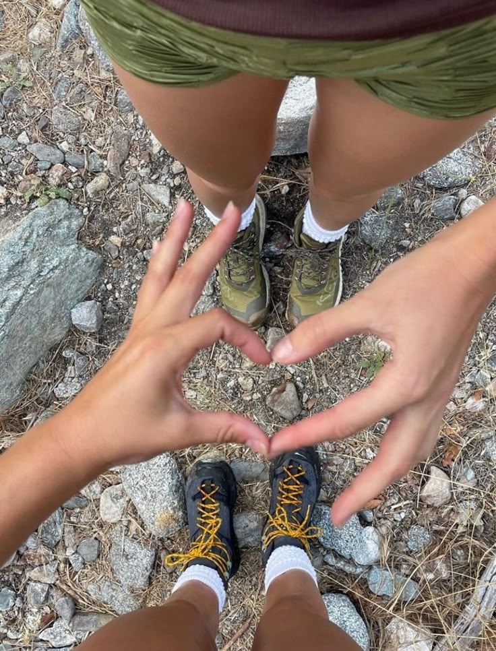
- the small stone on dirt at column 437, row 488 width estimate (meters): 0.05
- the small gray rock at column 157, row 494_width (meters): 0.10
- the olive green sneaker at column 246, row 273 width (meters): 0.09
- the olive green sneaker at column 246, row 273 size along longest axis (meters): 0.24
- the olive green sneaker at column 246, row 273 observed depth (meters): 1.30
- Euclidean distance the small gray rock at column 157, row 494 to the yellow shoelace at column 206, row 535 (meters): 0.12
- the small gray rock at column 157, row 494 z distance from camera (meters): 1.34
